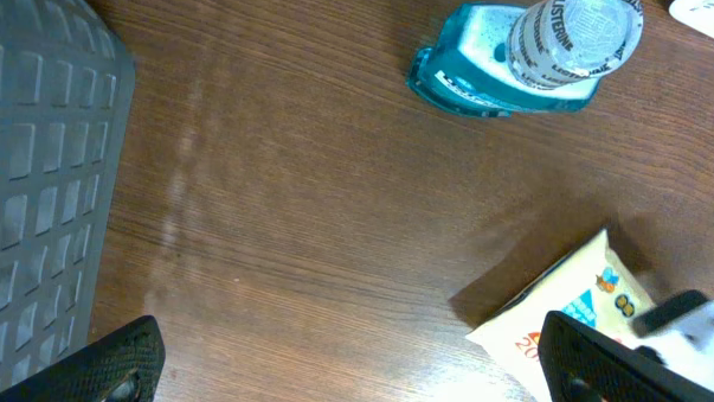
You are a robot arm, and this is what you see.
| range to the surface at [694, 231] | 316 mm |
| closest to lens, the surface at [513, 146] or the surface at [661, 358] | The surface at [661, 358] |
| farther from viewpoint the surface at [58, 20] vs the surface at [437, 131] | The surface at [437, 131] |
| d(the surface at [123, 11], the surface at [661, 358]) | 434 mm |
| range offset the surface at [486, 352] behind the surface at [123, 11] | 49 mm |
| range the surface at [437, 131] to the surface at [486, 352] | 196 mm |
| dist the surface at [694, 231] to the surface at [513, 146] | 170 mm |
